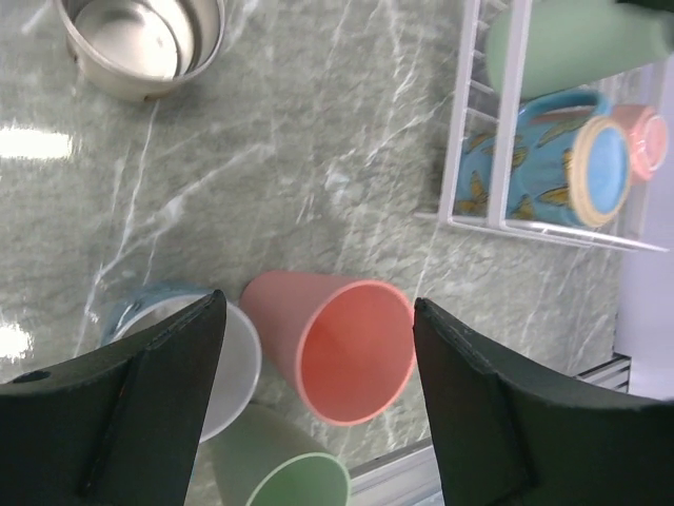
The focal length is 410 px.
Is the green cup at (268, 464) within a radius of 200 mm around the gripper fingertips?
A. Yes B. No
A
